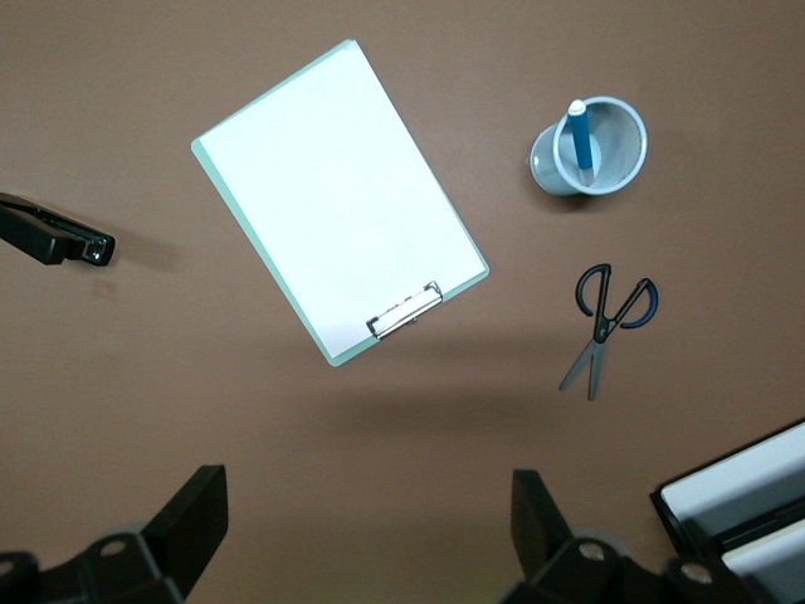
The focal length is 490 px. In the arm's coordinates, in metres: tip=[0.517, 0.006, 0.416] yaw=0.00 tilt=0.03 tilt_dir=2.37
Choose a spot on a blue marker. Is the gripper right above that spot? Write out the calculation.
Blue marker: pixel (576, 113)
Where the gripper would land: (399, 320)
Gap right in the image ~ 0.164 m
Gap up in the image ~ 0.202 m
Image right, in the arm's axes = (cos(yaw), sin(yaw)) = (cos(0.00), sin(0.00)) = (1.000, 0.000)
Image up, in the arm's axes = (-sin(yaw), cos(yaw)) = (0.000, 1.000)
Move = gap right * image right + gap up * image up = 0.164 * (1.000, 0.000) + 0.202 * (0.000, 1.000) = (0.164, 0.202) m
Goal = tip + move = (0.517, 0.006) + (0.164, 0.202) = (0.681, 0.208) m
Length of the move = sqrt(0.164**2 + 0.202**2) = 0.260 m
Lined up (within 0.02 m)? 0.260 >= 0.02, so no
